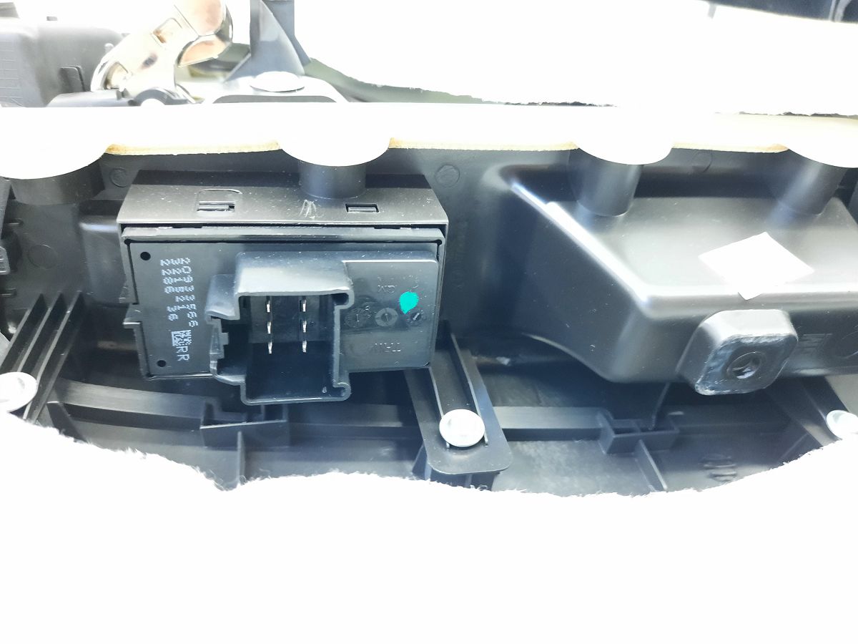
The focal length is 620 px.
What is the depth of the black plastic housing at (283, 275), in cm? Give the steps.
Opposite edges: (127, 284), (442, 284)
True size ≈ 7.4 cm
Size in the image = 442 − 127 = 315 px
Distance from the camera = focal length × true size / size in the image = 620 × 7.4 / 315 = 14.6 cm
